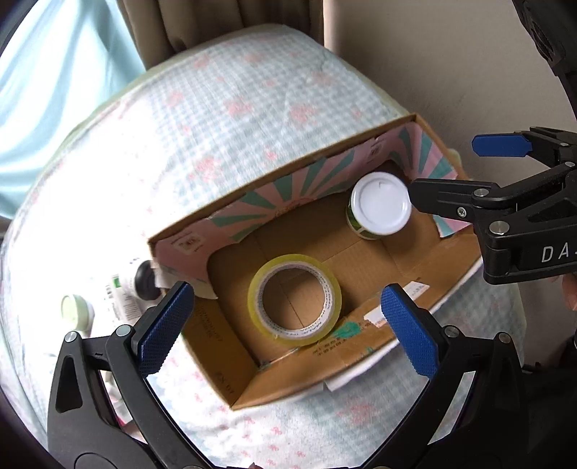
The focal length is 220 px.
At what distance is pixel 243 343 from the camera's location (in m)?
0.23

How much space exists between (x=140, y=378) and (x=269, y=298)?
21.5cm

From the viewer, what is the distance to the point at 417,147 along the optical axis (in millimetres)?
229

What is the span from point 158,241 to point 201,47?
0.54 m

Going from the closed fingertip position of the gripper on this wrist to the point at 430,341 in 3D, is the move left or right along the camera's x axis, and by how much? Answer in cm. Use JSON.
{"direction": "right", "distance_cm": 5.3}

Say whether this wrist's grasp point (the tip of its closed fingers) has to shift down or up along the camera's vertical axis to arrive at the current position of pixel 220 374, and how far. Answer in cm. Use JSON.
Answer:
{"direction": "down", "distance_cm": 10.3}

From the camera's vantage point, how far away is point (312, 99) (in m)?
0.34

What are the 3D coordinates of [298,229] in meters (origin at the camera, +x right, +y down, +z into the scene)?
(0.011, 0.011, 0.271)

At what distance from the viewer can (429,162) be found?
0.728 ft

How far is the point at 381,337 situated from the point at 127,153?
47.3 centimetres

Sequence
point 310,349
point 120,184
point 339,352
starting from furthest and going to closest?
point 120,184, point 310,349, point 339,352

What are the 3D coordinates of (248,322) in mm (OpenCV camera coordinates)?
(-49, 121, 241)

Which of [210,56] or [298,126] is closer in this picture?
[298,126]

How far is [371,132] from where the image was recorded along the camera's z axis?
0.20 m

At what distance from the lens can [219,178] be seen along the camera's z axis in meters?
0.30

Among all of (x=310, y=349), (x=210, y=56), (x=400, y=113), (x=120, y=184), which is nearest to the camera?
(x=310, y=349)

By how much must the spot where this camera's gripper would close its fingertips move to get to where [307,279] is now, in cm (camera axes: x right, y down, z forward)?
(2.1, 3.5, 12.8)

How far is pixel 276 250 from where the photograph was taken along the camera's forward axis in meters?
0.27

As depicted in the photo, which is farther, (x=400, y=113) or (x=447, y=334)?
(x=400, y=113)

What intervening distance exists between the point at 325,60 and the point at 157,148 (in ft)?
1.21

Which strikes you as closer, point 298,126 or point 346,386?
point 346,386

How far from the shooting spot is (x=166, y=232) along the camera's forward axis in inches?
7.11

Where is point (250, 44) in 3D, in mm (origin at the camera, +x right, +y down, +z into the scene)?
(-91, -412, 394)

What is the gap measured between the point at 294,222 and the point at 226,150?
0.486 ft

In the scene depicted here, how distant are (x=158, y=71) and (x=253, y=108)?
0.32 m

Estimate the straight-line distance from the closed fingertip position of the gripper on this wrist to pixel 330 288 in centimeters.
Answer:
10.3

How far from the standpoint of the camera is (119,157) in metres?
0.32
